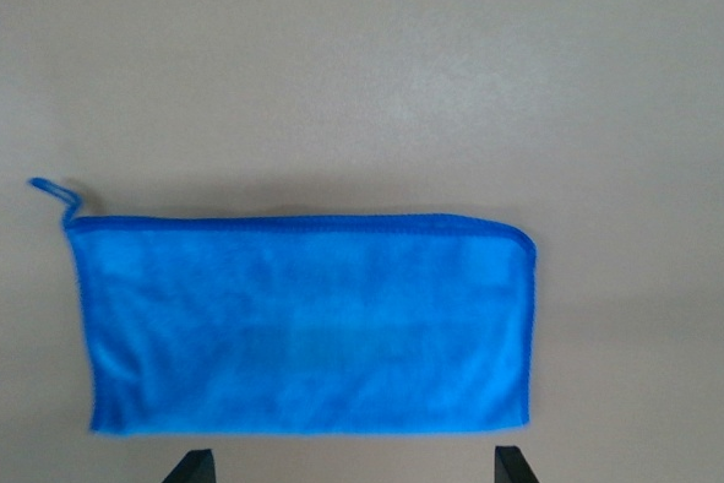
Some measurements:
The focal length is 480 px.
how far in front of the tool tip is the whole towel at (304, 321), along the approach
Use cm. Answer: 14.6 cm
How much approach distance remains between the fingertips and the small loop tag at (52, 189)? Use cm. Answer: 13.1 cm
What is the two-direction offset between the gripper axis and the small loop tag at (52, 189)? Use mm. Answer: Left by 188 mm, up by 102 mm
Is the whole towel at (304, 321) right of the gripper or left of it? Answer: Left
